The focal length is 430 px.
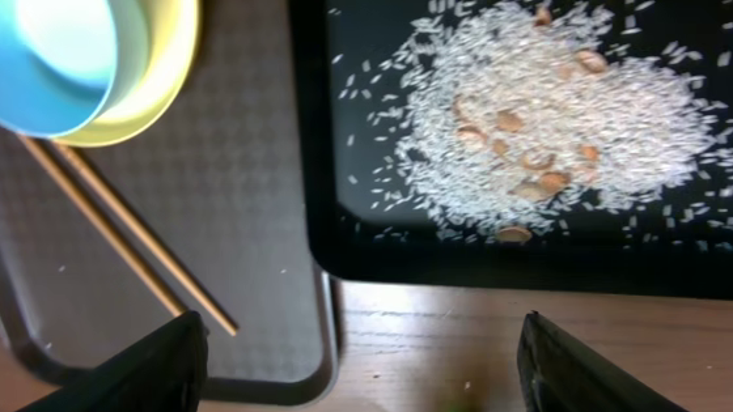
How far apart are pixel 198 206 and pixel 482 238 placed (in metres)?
0.198

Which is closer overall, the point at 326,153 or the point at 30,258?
the point at 326,153

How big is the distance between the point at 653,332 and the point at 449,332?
0.433ft

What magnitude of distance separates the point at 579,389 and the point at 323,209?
0.205 m

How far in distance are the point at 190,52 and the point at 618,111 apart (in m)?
0.252

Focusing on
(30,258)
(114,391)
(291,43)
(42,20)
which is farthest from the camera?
(30,258)

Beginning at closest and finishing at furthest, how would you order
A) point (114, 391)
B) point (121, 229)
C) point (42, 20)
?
point (114, 391) → point (42, 20) → point (121, 229)

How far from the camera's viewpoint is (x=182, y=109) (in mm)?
280

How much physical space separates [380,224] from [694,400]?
24.6cm

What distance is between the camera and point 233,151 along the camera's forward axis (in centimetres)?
28.4

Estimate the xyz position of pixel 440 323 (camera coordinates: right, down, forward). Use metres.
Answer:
(0.053, 0.084, 0.307)

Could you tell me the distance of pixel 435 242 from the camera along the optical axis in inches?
11.13

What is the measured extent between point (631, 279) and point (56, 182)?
0.400 meters

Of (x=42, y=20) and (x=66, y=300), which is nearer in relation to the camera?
(x=42, y=20)

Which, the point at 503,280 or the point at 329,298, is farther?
the point at 329,298

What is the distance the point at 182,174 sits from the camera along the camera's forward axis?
296 millimetres

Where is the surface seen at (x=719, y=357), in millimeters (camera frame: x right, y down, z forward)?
(229, 99, 282)

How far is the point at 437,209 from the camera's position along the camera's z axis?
275 millimetres

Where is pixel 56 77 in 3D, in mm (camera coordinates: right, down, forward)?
(-212, -88, 281)

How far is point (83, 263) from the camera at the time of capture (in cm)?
33.7

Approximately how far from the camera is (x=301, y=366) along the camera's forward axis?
336 millimetres

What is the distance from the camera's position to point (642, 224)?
257 mm

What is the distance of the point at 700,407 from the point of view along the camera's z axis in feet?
0.970
